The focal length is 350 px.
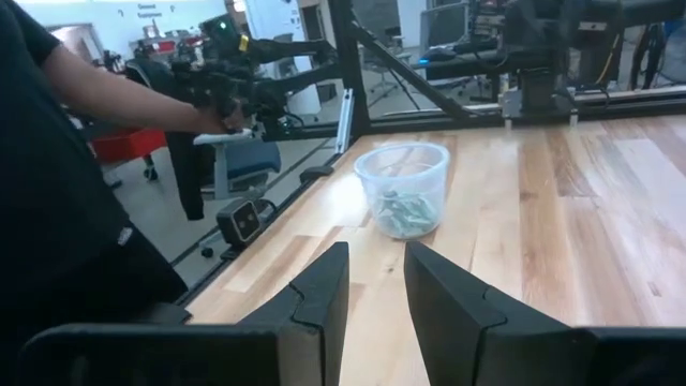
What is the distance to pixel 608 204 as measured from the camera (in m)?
0.383

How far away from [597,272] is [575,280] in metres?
0.022

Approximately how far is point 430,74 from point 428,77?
0.51 inches

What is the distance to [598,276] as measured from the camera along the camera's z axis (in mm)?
291

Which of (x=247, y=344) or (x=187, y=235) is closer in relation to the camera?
(x=247, y=344)

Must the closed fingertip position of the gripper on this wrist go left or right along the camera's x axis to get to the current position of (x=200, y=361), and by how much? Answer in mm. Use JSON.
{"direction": "left", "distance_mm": 26}

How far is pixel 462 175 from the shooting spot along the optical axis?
0.521 m

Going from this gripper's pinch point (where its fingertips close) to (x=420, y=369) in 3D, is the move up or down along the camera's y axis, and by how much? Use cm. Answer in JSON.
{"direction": "down", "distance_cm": 10.5}

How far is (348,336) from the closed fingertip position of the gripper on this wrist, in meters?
0.202

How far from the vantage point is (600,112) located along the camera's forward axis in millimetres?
623

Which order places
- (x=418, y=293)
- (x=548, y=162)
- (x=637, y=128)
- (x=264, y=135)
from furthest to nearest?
1. (x=264, y=135)
2. (x=637, y=128)
3. (x=548, y=162)
4. (x=418, y=293)

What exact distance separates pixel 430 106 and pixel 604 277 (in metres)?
0.593

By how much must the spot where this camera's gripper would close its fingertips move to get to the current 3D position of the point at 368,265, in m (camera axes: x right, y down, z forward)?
(0.016, 0.056, 0.260)

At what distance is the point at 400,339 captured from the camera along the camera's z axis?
0.272 metres

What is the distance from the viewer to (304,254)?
16.09 inches

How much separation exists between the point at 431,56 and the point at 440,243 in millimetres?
1088

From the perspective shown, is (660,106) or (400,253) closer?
(400,253)

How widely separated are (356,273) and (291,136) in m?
0.597

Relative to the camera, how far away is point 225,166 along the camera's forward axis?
1705 millimetres

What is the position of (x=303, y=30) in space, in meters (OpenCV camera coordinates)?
(-0.508, -2.114, 4.482)

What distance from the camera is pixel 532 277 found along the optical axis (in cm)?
30.4

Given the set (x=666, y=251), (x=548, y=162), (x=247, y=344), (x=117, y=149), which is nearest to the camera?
(x=247, y=344)

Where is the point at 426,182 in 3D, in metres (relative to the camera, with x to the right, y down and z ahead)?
(0.084, -0.012, 0.353)

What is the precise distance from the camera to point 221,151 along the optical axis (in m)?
1.671

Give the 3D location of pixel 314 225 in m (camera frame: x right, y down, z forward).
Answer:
(-0.038, 0.042, 0.467)

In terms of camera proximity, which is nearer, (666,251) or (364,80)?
(666,251)

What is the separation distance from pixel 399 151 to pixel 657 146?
37.8 centimetres
